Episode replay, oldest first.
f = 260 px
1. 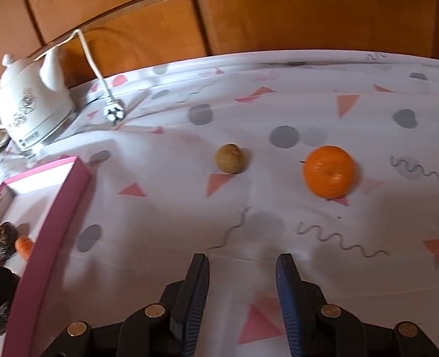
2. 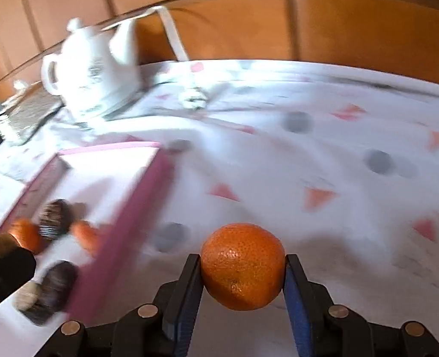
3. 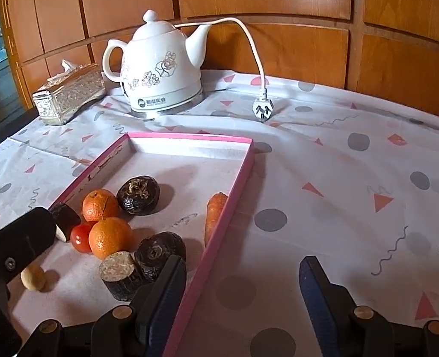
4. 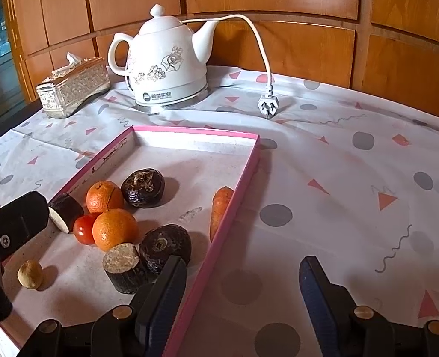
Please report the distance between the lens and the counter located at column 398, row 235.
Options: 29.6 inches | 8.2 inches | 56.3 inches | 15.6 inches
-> 8.2 inches
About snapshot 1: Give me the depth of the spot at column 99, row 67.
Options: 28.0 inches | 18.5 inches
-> 18.5 inches
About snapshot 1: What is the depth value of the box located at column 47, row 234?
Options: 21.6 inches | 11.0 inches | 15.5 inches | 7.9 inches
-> 7.9 inches
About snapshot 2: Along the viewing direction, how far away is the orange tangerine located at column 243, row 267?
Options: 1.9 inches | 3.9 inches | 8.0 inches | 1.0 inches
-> 3.9 inches
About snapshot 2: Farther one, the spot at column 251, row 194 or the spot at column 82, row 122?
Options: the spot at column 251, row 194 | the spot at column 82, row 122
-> the spot at column 82, row 122
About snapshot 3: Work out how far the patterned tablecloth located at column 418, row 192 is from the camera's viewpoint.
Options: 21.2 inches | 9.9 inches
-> 9.9 inches
